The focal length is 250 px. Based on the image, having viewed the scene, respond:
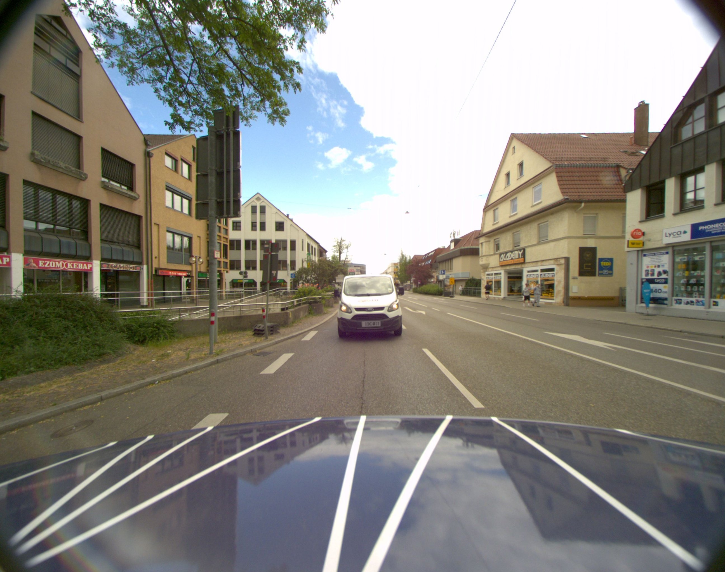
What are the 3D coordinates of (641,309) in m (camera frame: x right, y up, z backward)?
(13.79, -1.01, -12.65)

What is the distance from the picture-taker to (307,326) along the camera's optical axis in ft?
34.7

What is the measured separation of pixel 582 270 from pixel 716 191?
757cm

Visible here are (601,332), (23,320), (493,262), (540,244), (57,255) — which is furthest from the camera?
(493,262)

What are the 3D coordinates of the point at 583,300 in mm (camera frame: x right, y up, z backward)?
(14775, -757, -17156)

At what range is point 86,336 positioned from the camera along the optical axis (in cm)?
530

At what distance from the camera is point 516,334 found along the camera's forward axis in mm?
8116

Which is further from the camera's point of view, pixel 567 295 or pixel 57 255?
pixel 567 295

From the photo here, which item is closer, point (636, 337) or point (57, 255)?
point (636, 337)

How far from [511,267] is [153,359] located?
1030 inches

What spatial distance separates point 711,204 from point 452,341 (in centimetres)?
1250

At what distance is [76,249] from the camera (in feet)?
44.5

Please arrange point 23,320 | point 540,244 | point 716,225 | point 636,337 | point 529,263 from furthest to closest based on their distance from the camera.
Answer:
point 529,263, point 540,244, point 716,225, point 636,337, point 23,320

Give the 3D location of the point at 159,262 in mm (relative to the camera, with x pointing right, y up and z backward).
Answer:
(-15261, 1929, -19012)

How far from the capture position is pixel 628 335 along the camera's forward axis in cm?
835

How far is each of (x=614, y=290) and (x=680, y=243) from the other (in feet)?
23.9

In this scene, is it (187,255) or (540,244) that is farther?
(187,255)

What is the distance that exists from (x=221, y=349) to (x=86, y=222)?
14879 millimetres

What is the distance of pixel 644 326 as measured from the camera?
983cm

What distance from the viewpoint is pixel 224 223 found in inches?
266

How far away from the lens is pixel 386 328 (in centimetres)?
725

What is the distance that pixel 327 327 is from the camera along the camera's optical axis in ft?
34.9

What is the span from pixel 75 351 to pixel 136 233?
16687mm
